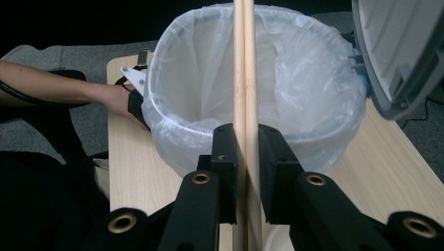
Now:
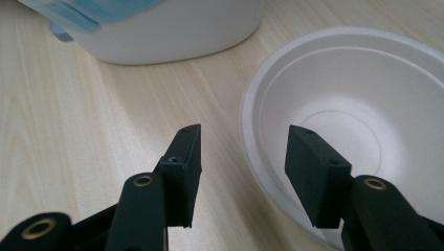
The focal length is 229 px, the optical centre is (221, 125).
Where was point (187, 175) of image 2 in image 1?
on the gripper
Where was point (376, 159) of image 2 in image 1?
out of view
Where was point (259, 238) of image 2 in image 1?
out of view
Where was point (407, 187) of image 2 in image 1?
out of view
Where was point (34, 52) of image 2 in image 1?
[159, 167]
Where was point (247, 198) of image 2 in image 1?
out of view
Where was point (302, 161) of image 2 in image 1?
on the gripper
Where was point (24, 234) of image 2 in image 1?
on the gripper
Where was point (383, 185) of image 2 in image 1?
on the gripper
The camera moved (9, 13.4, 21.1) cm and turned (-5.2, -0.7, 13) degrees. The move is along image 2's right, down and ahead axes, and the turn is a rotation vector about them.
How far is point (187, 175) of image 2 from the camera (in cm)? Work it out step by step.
In image 1: it moves with the camera, so can't triangulate
Depth ≈ 7.4 cm
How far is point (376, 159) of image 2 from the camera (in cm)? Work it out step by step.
In image 1: out of view, so can't triangulate
Depth ≈ 15.4 cm
